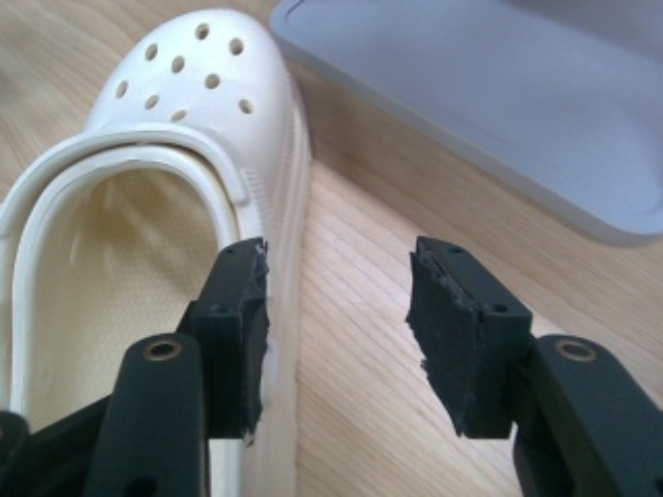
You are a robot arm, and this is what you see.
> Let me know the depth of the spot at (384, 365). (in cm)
18.9cm.
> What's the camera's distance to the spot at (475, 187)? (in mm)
222mm.
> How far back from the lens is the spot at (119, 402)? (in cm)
5.7cm.
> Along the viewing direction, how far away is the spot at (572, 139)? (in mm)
220mm.
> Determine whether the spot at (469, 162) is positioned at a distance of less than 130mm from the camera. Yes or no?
No.
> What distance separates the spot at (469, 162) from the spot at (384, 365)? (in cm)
11.0cm.
